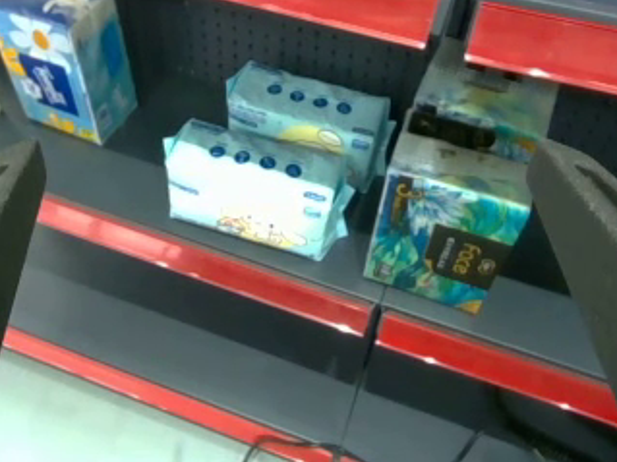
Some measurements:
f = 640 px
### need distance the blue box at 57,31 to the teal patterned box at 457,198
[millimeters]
476 mm

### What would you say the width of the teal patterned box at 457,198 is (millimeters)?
126 mm

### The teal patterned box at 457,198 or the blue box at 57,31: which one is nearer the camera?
The teal patterned box

